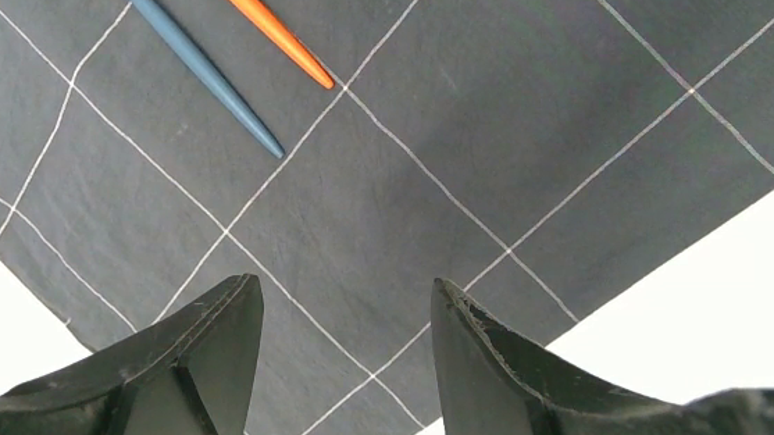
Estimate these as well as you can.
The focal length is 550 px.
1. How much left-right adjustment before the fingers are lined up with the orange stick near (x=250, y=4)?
left: 1.6 in
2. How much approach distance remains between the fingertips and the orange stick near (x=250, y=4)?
5.0 in
